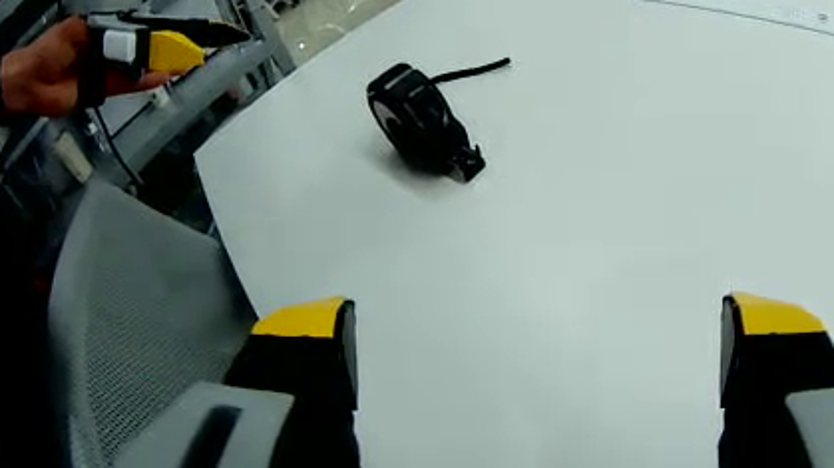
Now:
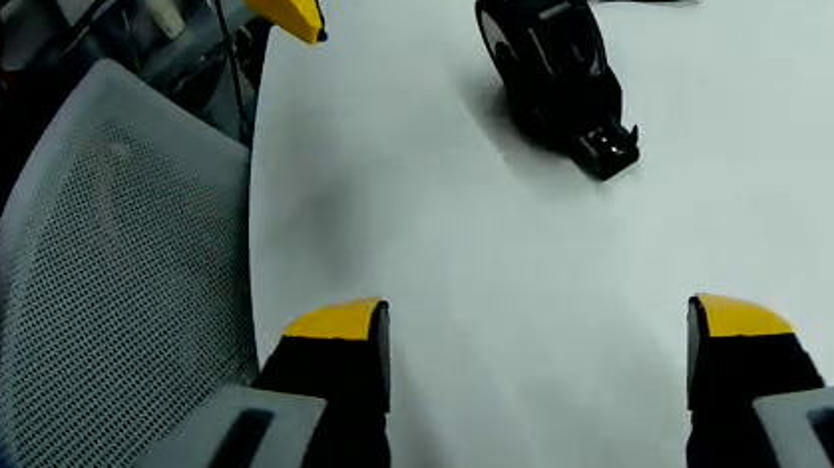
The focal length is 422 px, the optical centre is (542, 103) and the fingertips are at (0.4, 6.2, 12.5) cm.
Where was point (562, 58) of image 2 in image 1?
[426, 117]
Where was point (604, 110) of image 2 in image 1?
[458, 143]
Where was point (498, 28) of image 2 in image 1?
[387, 109]
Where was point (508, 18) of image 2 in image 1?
[391, 102]
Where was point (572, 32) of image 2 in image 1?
[428, 101]
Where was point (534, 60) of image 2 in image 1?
[411, 122]
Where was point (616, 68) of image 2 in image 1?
[459, 117]
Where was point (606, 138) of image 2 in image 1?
[463, 158]
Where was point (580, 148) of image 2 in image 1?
[449, 167]
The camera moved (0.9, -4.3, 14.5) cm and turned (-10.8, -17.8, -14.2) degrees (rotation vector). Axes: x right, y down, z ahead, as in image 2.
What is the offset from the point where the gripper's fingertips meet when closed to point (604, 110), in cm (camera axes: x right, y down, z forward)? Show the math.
In image 1: (458, 143)
Lens distortion: small
With the camera's turn undone = (458, 143) rotated by (10.8, 17.8, 14.2) degrees = (592, 58)
Parallax in y = 58 − 110 = -52 px
Pixels from centre = 58 − 103 = -45 px
Depth = (focal length × move down − pixels from centre × move ahead) / parallax = (422 × (-4.3) − (-45) × 14.5) / (-52) = (-1814.6 − (-652.5)) / (-52) = -1162.1 / (-52) = 22.3 cm
Right of the camera = (x − centre x) × depth / focal length = (604 − 542) × 22.3 / 422 = 3.3 cm
Down from the camera = (y − centre y) × depth / focal length = (110 − 103) × 22.3 / 422 = 0.4 cm
From the fingertips = (right, down, depth) − fingertips = (3.3, 0.4, 22.3) − (0.4, 6.2, 12.5) = (2.9, -5.8, 9.8) cm
Would the fingertips close on that exact spot? no
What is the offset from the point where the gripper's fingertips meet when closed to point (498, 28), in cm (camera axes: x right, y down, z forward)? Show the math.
In image 1: (387, 109)
Lens distortion: too large to triangulate
Depth by eye ≈ 20.8 cm
Right of the camera = (x − centre x) × depth / focal length = (498 − 542) × 20.8 / 422 = -2.2 cm
Down from the camera = (y − centre y) × depth / focal length = (28 − 103) × 20.8 / 422 = -3.7 cm
From the fingertips = (right, down, depth) − fingertips = (-2.2, -3.7, 20.8) − (0.4, 6.2, 12.5) = (-2.6, -9.9, 8.3) cm
Would the fingertips close on that exact spot? no
